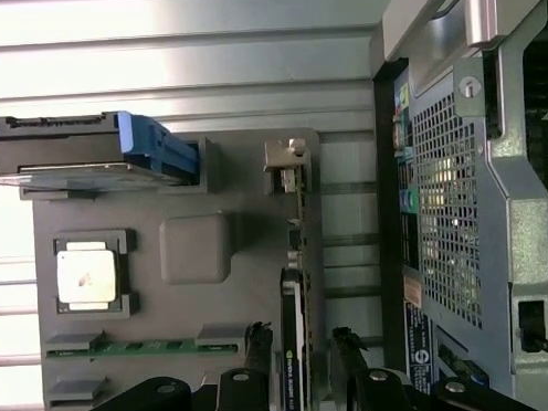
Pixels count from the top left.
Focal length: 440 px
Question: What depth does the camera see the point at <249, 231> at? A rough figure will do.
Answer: 33 cm

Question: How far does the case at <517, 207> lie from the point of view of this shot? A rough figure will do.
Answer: 16 cm

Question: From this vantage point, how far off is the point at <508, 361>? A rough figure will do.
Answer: 16 cm

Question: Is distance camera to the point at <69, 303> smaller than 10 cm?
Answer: nope

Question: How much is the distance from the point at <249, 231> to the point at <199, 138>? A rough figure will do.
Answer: 8 cm

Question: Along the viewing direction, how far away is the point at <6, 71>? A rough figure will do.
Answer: 34 cm

